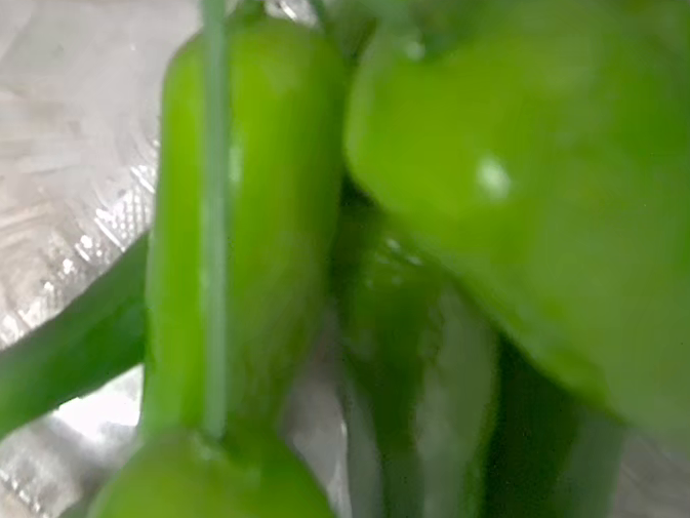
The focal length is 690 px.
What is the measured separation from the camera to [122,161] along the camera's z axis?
109 mm

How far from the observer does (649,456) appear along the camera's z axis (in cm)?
12.8

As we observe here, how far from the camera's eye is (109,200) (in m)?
0.111

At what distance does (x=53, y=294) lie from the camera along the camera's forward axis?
0.377 feet

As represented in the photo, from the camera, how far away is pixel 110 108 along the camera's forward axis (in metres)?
0.106

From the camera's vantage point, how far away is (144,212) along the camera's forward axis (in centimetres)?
11.1

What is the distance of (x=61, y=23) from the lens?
10.2 cm

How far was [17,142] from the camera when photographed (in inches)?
4.21
